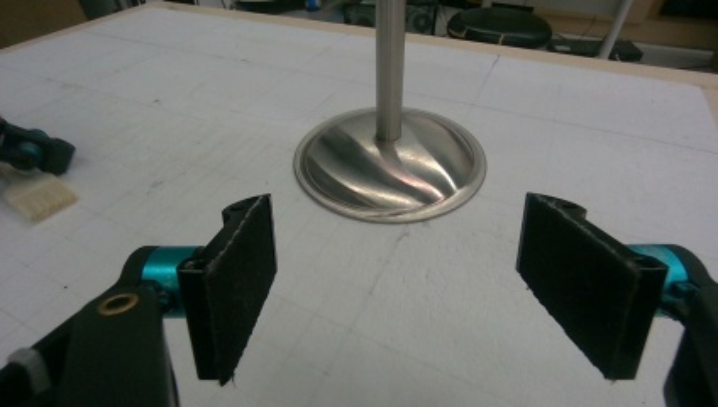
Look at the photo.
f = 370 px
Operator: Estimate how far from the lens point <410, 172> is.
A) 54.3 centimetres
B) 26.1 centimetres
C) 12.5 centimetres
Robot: B
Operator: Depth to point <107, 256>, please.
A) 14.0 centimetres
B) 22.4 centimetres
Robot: B
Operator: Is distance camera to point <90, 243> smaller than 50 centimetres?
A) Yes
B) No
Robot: A
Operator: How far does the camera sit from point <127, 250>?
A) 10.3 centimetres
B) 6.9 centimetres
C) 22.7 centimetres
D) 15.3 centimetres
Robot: C
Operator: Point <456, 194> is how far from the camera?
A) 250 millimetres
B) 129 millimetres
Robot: A
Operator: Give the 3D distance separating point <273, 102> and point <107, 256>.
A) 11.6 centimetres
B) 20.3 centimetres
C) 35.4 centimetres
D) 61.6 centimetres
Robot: B
